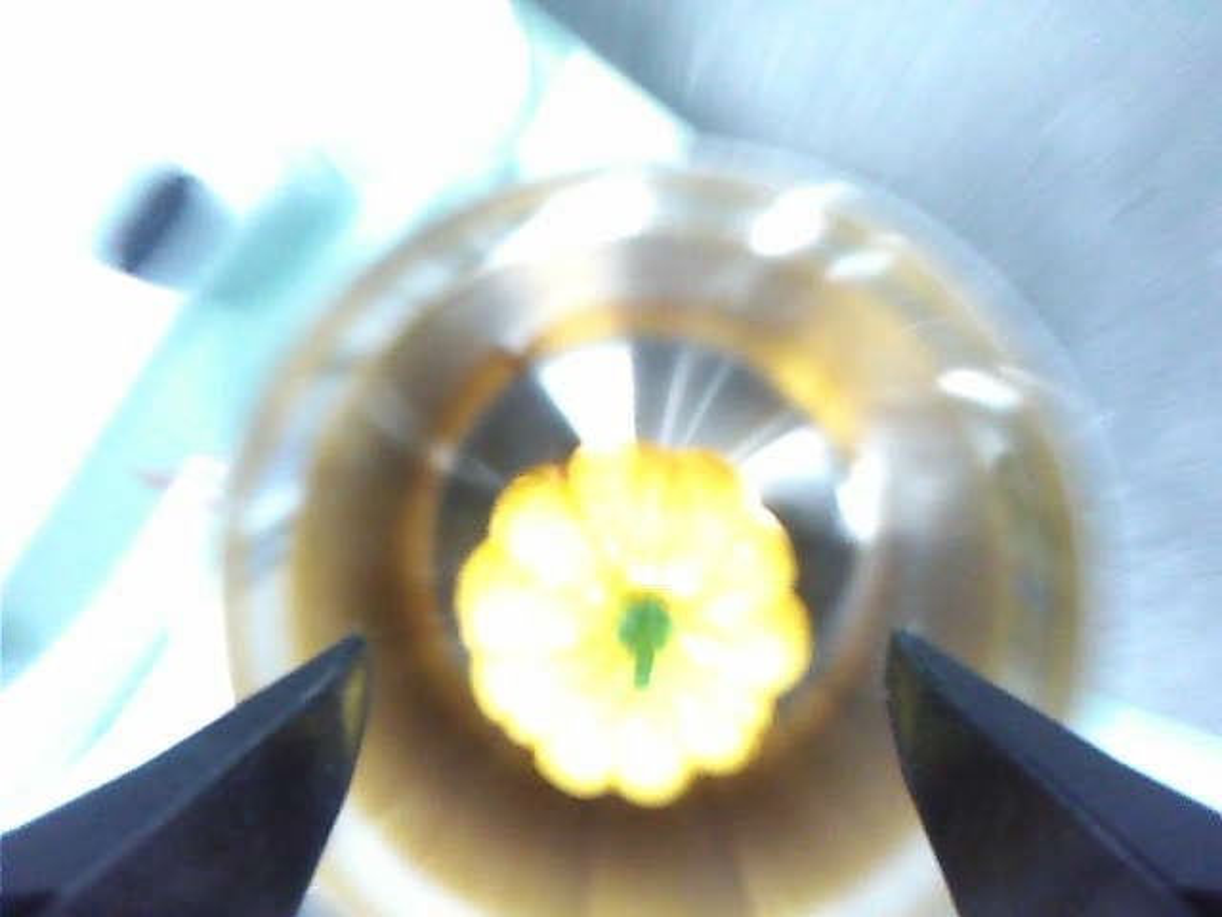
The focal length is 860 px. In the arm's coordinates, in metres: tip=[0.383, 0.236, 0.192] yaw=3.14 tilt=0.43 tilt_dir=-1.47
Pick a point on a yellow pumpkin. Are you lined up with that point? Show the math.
Yellow pumpkin: at (631, 648)
Spot straight below the gripper: (641, 612)
Offset right in the image ≈ -0.002 m
Offset up in the image ≈ -0.008 m
Image right, in the arm's axes = (cos(yaw), sin(yaw)) = (cos(3.14), sin(3.14)) = (-1.000, 0.002)
Image up, in the arm's axes = (-sin(yaw), cos(yaw)) = (-0.002, -1.000)
Move = offset right × image right + offset up × image up = -0.002 × (-1.000, 0.002) + (-0.008) × (-0.002, -1.000) = (0.002, 0.008) m
New position = tip + move = (0.383, 0.236) + (0.002, 0.008) = (0.385, 0.244) m
Length of the move = √(0.002² + 0.008²) = 0.008 m
Lined up (within 0.02 m)? 0.008 < 0.02, so yes
